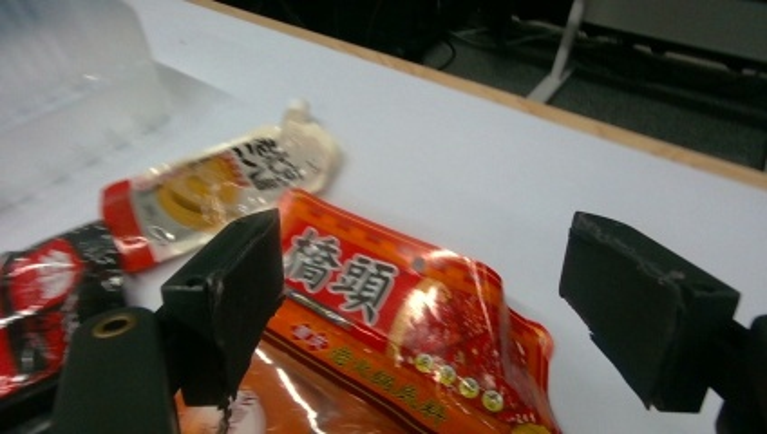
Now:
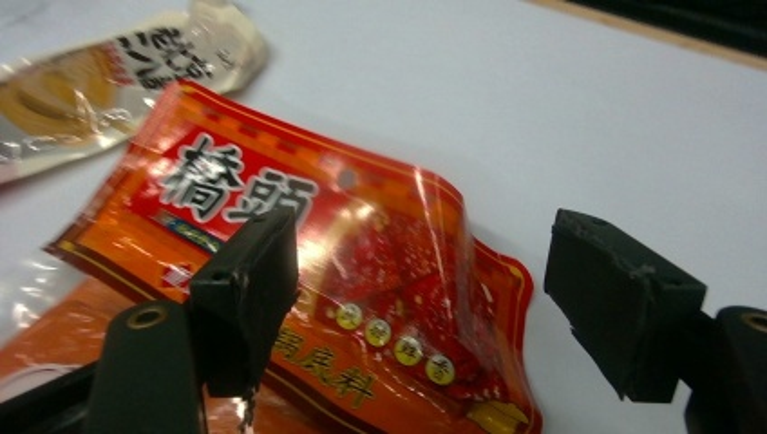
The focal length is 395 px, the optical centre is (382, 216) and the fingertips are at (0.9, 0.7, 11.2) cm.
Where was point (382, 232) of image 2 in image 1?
[446, 303]
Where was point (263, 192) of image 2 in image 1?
[357, 272]
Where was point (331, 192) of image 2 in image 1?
[408, 274]
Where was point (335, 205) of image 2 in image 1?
[411, 283]
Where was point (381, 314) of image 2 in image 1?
[448, 361]
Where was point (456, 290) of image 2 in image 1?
[501, 344]
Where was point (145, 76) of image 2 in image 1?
[255, 179]
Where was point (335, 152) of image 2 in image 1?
[409, 245]
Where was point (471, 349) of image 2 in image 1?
[513, 387]
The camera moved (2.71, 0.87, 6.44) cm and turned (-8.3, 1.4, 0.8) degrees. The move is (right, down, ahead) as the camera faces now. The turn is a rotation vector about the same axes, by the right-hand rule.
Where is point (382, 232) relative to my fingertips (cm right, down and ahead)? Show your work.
Match in image 1: (446, 303)
Lens distortion: small
Without the rotation = (446, 303) rotated by (8.3, -1.4, -0.8) degrees = (436, 243)
Parallax in x = 436 - 382 = 54 px
Pixels from centre = 436 - 382 = 54 px
Depth = (focal length · move right - pixels from centre · move ahead) / parallax = (395 · 2.71 - 54 · 6.44) / 54 = (1070.45 - 347.76) / 54 = 722.69 / 54 = 13.4 cm
Right of the camera = (x - centre x) · depth / focal length = (382 - 382) · 13.4 / 395 = 0.0 cm
Down from the camera = (y - centre y) · depth / focal length = (232 - 216) · 13.4 / 395 = 0.5 cm
From the fingertips = (right, down, depth) - fingertips = (0.0, 0.5, 13.4) - (0.9, 0.7, 11.2) = (-0.9, -0.2, 2.2) cm
Between the fingers? no
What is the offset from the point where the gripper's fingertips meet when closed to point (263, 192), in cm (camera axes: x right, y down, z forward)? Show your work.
Match in image 1: (357, 272)
Lens distortion: small
Without the rotation = (357, 272) rotated by (8.3, -1.4, -0.8) degrees = (348, 215)
Parallax in x = 348 - 263 = 85 px
Pixels from centre = 348 - 382 = -34 px
Depth = (focal length · move right - pixels from centre · move ahead) / parallax = (395 · 2.71 - (-34) · 6.44) / 85 = (1070.45 - (-218.96)) / 85 = 1289.41 / 85 = 15.2 cm
Right of the camera = (x - centre x) · depth / focal length = (263 - 382) · 15.2 / 395 = -4.6 cm
Down from the camera = (y - centre y) · depth / focal length = (192 - 216) · 15.2 / 395 = -0.9 cm
From the fingertips = (right, down, depth) - fingertips = (-4.6, -0.9, 15.2) - (0.9, 0.7, 11.2) = (-5.5, -1.6, 4.0) cm
Between the fingers? no
